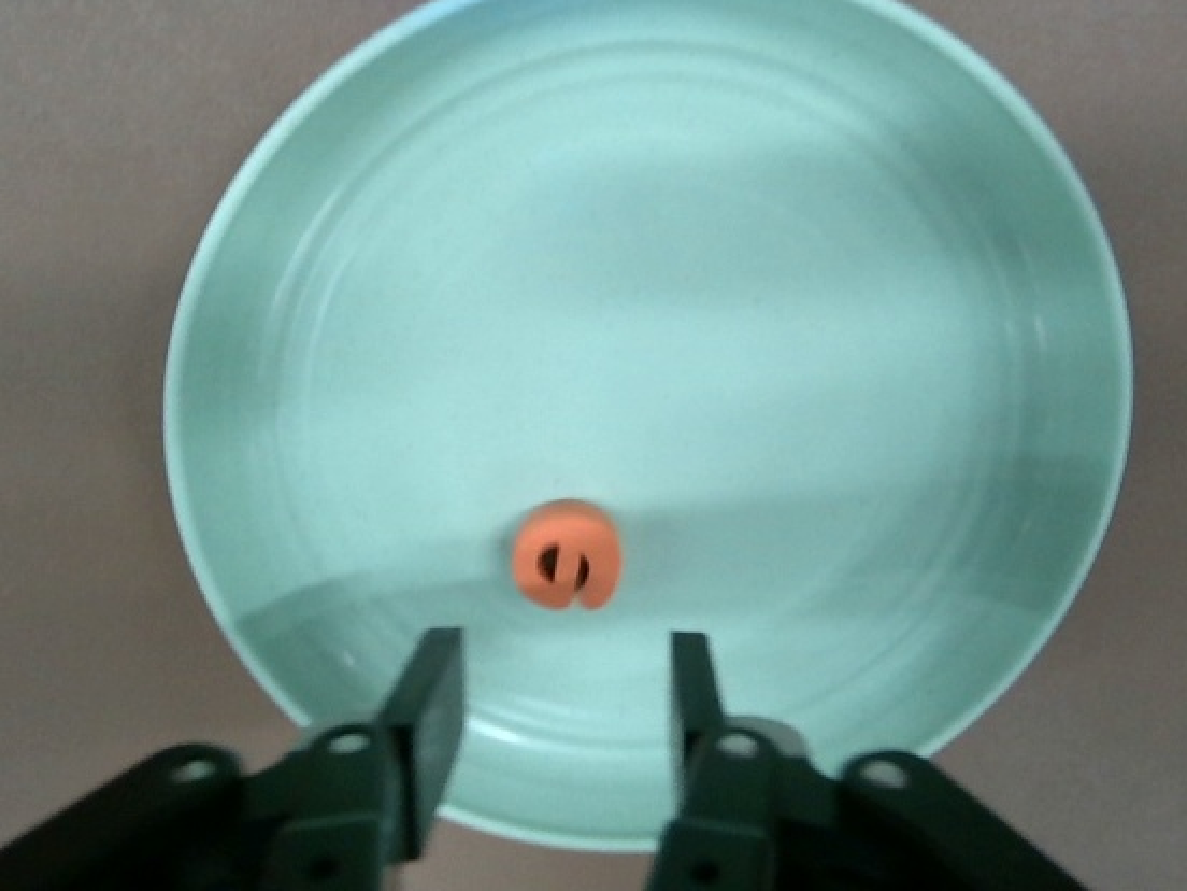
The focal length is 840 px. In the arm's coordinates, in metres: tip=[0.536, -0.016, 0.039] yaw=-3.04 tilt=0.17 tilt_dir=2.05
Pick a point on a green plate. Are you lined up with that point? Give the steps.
Green plate: pixel (684, 239)
Going straight down, the gripper lands at: (568, 593)
Offset right in the image ≈ 0.026 m
Offset up in the image ≈ 0.082 m
Image right, in the arm's axes = (cos(yaw), sin(yaw)) = (cos(-3.04), sin(-3.04)) = (-0.995, -0.101)
Image up, in the arm's axes = (-sin(yaw), cos(yaw)) = (0.101, -0.995)
Move = offset right × image right + offset up × image up = 0.026 × (-0.995, -0.101) + 0.082 × (0.101, -0.995) = (-0.018, -0.084) m
Target = tip + move = (0.536, -0.016) + (-0.018, -0.084) = (0.518, -0.100) m
Distance to move = √((-0.018)² + (-0.084)²) = 0.086 m
Lined up (within 0.02 m)? 0.086 ≥ 0.02, so no
